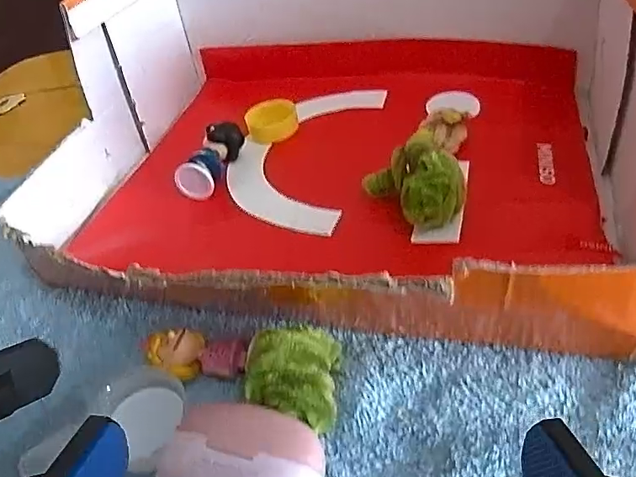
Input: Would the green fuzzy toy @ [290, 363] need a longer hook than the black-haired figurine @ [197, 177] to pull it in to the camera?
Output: no
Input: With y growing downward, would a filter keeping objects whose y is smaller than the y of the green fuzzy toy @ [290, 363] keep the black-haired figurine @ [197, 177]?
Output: yes
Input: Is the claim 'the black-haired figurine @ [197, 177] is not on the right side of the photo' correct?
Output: yes
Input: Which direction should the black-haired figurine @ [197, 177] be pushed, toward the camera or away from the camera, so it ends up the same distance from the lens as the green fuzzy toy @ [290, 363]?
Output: toward the camera
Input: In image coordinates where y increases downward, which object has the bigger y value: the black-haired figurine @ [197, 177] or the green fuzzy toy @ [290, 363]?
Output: the green fuzzy toy
